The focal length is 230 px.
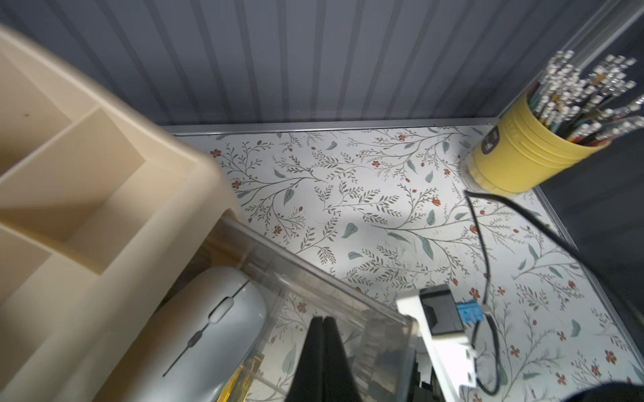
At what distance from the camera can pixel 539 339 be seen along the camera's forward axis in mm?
325

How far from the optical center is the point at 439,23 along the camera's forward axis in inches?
14.12

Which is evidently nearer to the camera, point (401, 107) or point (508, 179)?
point (508, 179)

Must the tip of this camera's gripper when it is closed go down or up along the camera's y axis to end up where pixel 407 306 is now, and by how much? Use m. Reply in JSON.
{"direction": "down", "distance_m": 0.034}

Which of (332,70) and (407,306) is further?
(332,70)

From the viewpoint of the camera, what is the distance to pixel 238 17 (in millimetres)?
318

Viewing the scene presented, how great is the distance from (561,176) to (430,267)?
1.213ft

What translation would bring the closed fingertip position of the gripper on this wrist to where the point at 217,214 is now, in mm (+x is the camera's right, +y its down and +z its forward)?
(-54, -43, 22)

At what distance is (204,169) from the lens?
0.10 metres

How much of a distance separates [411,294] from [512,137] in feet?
0.95

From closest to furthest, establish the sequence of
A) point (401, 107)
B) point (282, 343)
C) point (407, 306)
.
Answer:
point (407, 306) → point (282, 343) → point (401, 107)

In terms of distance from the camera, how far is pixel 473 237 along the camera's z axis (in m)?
0.39

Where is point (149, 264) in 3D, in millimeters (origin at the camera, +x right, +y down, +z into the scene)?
(-67, 23, 88)

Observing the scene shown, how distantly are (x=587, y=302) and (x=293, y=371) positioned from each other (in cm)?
46.2

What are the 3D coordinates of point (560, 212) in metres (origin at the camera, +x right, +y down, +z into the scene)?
(0.500, 0.025, 0.472)

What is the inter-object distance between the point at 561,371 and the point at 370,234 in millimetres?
307

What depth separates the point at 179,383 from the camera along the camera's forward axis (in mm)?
118

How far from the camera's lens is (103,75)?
14.10 inches

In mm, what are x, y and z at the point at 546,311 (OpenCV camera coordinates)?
(342, 159, 343)

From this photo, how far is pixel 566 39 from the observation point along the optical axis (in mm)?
413

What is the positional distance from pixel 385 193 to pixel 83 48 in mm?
502

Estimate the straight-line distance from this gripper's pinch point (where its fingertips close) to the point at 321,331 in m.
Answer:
0.01

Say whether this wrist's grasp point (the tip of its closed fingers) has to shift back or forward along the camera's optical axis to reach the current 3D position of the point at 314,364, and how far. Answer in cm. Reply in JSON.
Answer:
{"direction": "back", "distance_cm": 2.7}

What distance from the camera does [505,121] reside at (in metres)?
0.34

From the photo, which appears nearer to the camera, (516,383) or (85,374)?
(85,374)

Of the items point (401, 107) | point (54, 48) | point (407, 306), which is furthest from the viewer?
point (401, 107)

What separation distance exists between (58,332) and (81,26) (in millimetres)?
419
